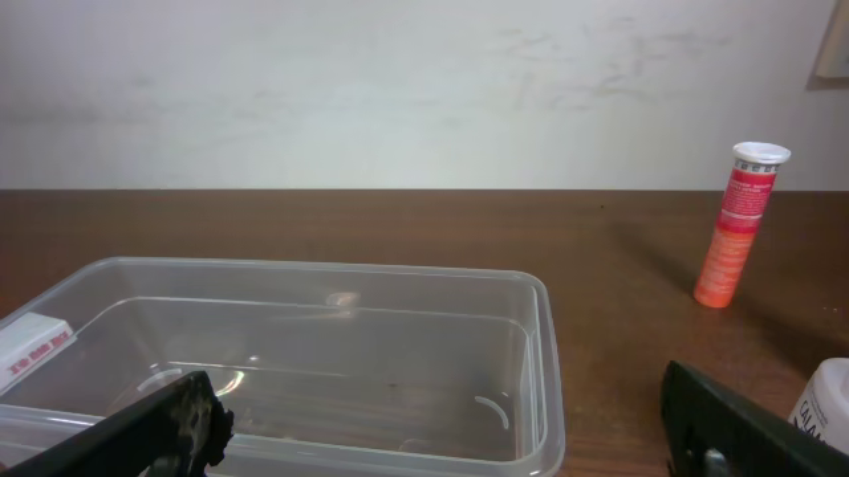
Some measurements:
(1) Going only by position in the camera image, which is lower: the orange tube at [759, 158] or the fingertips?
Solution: The fingertips are lower in the camera image.
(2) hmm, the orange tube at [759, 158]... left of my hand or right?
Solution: For alignment with the orange tube, the direction of travel is right.
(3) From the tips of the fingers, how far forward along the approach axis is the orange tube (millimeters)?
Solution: Along where the gripper points, the separation between its tips and the orange tube is 228 mm.
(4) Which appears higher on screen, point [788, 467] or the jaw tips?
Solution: The jaw tips are higher in the frame.
